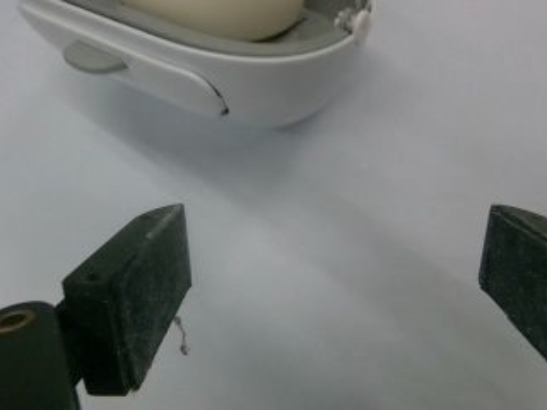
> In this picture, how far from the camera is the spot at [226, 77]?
Around 11.0 cm.
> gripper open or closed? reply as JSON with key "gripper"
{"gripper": "open"}
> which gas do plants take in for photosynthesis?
carbon dioxide
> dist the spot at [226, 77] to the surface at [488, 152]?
Around 10.1 cm.
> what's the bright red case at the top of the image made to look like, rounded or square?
The case is white, not red, and it's rounded.
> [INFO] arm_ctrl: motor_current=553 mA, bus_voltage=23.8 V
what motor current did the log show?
The log showed a motor current of 553 mA.
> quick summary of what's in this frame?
Two dark gripper fingers sit apart over a pale surface, with a white rounded case holding something cream-colored at the top.
